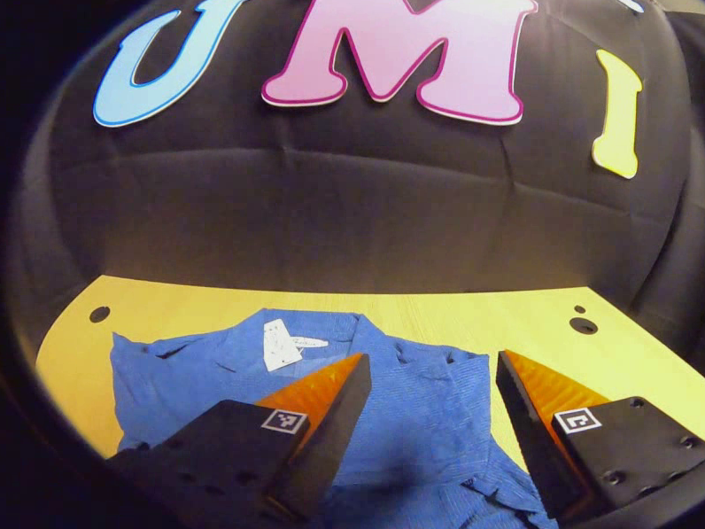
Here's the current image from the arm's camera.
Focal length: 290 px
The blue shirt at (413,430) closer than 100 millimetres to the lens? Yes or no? No.
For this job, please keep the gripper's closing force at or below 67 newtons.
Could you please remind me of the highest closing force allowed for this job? The highest closing force allowed is 67 newtons.
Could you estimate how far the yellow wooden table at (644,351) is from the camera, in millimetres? 263 millimetres.
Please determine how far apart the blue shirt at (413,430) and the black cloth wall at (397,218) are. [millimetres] 295 millimetres.
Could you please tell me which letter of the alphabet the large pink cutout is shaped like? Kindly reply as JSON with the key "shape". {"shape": "letter M"}
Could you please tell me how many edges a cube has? Twelve edges
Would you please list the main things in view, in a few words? Garment, table, dark backdrop, letter cutouts, gripper fingers
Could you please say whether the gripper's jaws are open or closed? The gripper's jaws are open, with a gap between them.
